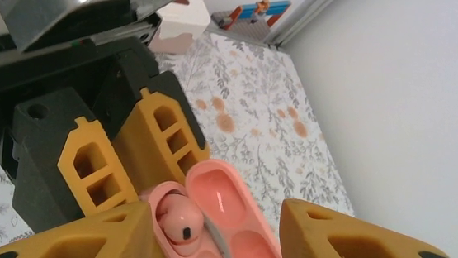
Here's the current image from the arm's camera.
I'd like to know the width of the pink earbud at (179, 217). ~1.6 centimeters
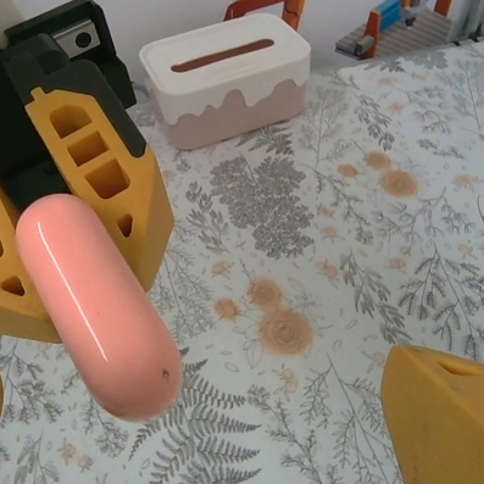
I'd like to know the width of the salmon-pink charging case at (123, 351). ~2.0 centimeters
